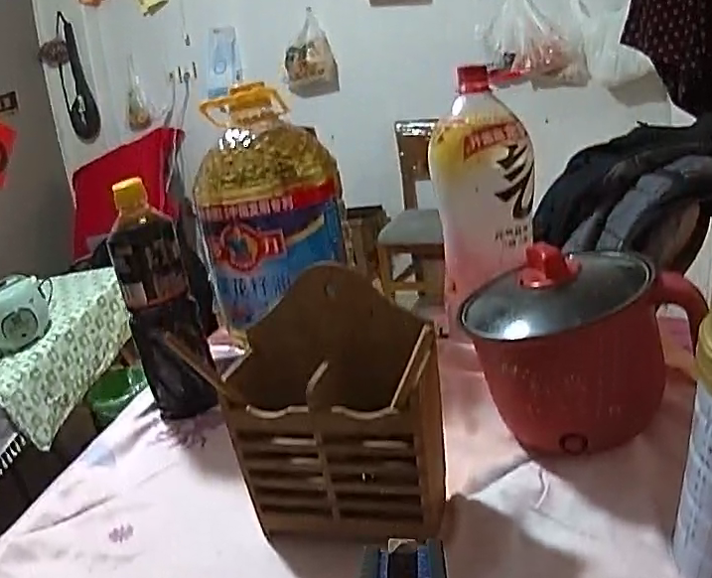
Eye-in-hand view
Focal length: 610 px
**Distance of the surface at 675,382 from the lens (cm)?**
51.7cm

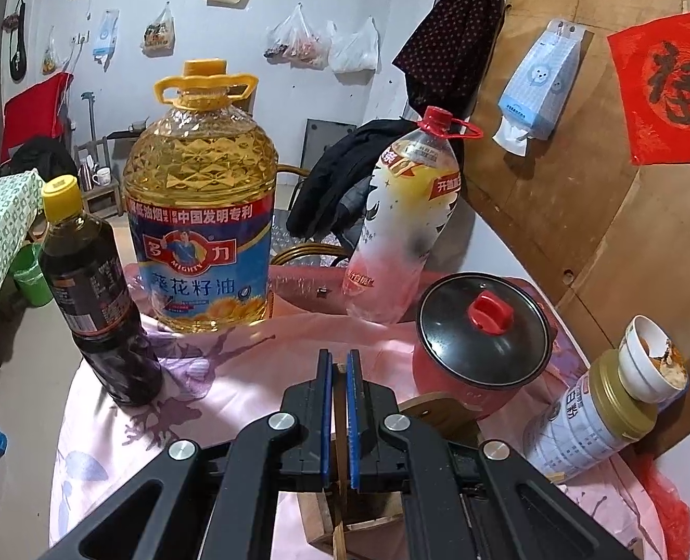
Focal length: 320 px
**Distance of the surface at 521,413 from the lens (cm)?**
40.1cm

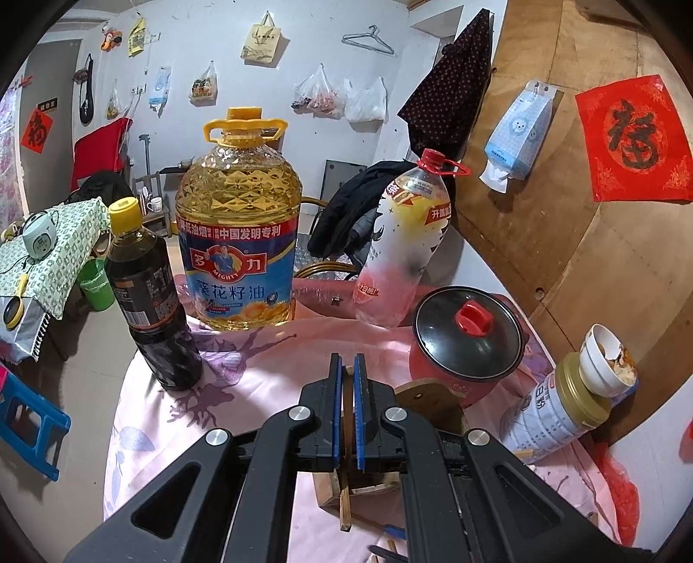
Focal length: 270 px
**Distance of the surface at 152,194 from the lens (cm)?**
163.9cm

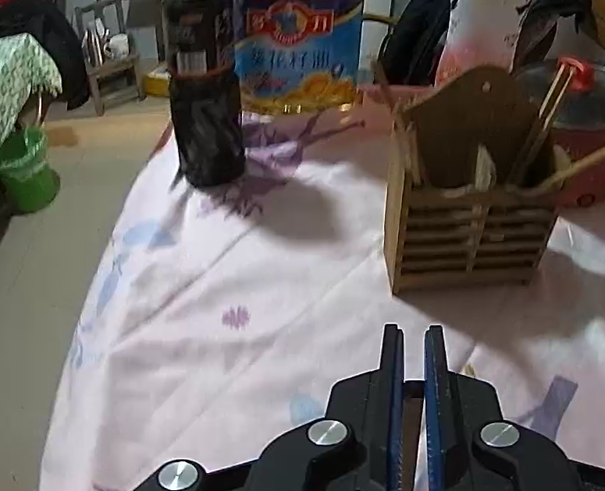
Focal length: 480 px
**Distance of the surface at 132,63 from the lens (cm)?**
216.8cm

